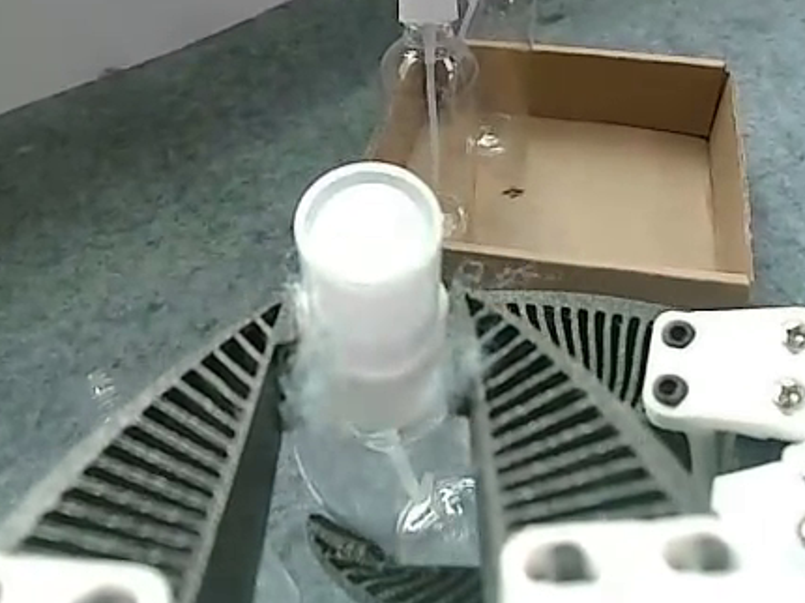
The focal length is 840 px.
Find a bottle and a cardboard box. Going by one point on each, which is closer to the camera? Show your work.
Bottle: pixel (429, 66), depth ~ 32.8 cm
Cardboard box: pixel (626, 203), depth ~ 39.1 cm
Compare the depths: 32.8 < 39.1
Closer to the camera: bottle
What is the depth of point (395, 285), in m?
0.11
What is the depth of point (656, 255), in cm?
36.6
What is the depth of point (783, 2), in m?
0.51
